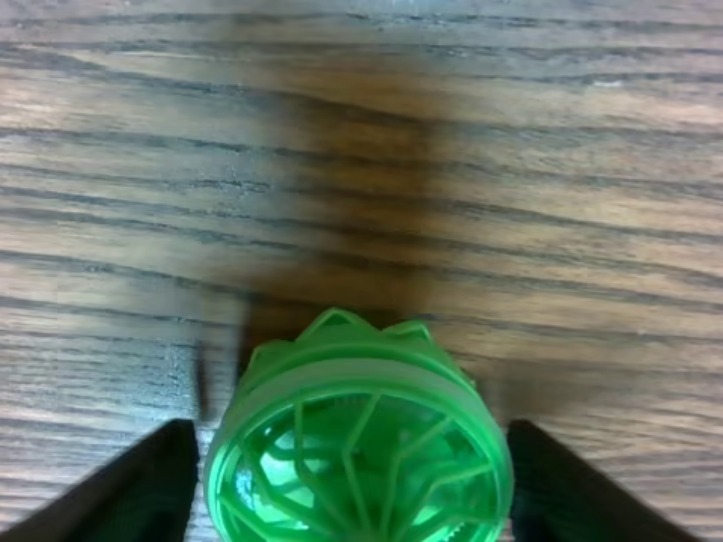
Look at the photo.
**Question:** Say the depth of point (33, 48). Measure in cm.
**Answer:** 7.7 centimeters.

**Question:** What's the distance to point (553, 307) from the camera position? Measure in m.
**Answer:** 0.097 meters.

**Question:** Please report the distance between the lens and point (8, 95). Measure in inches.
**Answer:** 3.1 inches.

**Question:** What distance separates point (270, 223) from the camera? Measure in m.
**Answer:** 0.089 meters.

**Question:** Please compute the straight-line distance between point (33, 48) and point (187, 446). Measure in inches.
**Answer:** 2.9 inches.

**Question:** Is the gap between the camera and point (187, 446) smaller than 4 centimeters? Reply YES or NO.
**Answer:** NO.

